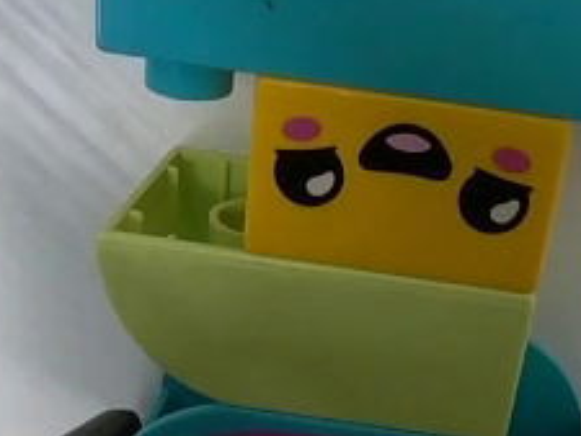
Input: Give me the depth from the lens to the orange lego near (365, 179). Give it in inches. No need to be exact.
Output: 4 inches.
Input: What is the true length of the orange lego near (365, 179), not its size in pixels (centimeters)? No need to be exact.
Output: 3 centimeters.
